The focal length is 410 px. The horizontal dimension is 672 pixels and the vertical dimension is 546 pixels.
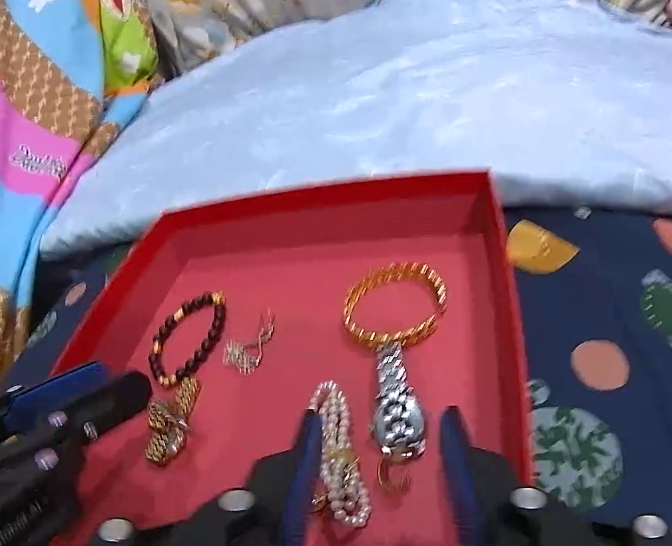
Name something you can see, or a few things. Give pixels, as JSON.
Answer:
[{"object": "white pearl strand", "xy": [339, 457]}]

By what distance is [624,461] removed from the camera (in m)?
0.13

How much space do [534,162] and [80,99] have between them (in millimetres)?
697

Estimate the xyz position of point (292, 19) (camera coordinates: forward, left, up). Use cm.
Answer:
(93.5, 13.1, 66.8)

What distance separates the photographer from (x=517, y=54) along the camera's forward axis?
1.631 ft

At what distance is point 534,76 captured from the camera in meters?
0.41

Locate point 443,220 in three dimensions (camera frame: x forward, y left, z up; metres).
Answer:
(0.258, -0.069, 0.035)

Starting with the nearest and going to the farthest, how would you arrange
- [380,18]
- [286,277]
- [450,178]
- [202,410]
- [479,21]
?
[202,410] < [450,178] < [286,277] < [479,21] < [380,18]

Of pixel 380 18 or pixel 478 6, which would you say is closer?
pixel 478 6

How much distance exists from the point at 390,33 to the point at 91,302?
2.288 ft

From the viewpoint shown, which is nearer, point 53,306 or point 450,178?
point 450,178

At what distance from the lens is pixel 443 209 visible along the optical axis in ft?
0.83

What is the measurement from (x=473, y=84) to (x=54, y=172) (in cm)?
55.5

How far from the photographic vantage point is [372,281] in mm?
248

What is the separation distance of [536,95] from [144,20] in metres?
0.89

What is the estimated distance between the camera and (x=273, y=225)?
0.29 metres

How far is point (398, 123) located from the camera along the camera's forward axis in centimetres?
34.9

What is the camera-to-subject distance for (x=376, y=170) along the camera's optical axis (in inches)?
11.45
